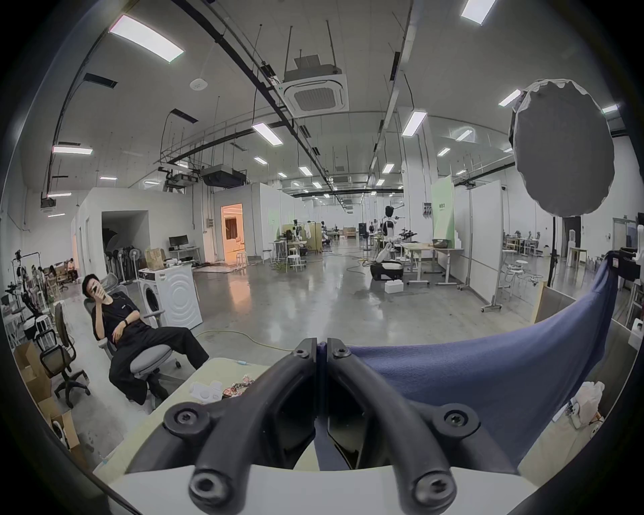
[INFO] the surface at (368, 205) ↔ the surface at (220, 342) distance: 20.6 feet
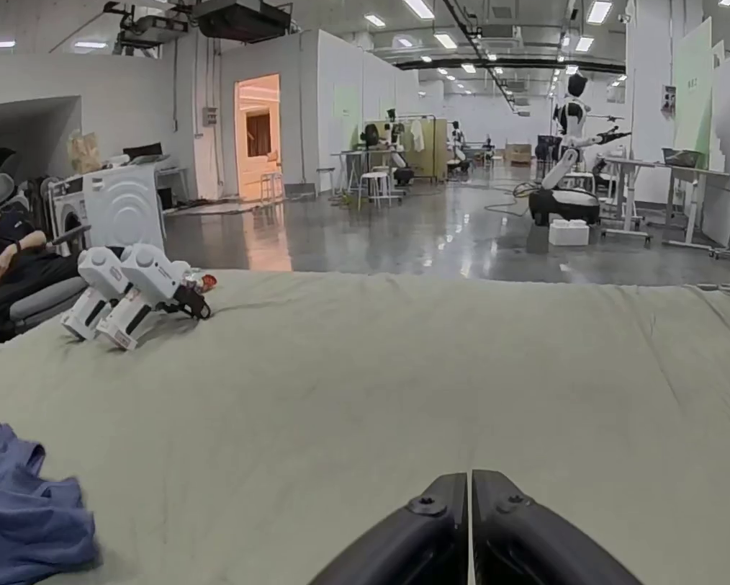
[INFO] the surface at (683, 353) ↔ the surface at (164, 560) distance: 2.3 feet
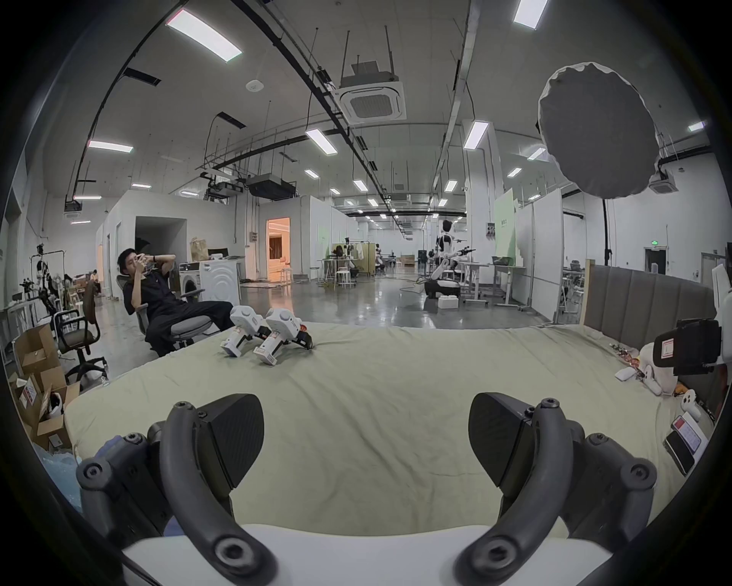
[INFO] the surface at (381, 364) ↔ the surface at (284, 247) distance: 23.8 feet
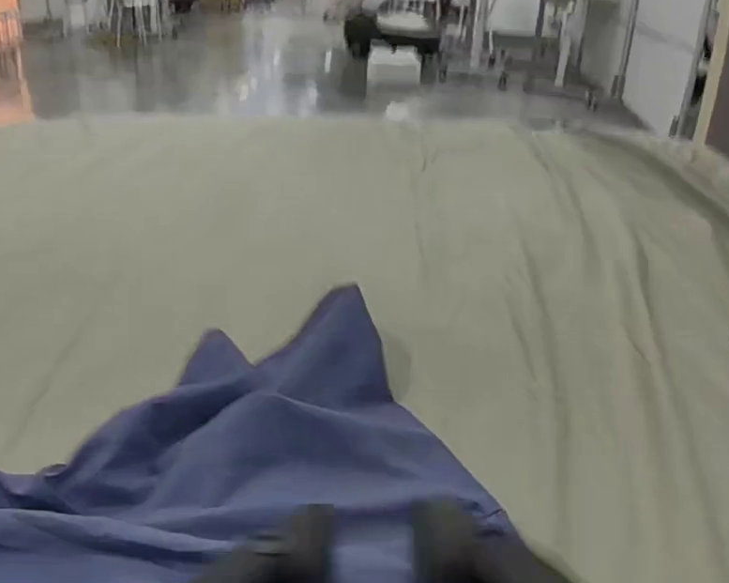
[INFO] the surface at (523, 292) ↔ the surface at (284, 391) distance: 0.7 feet
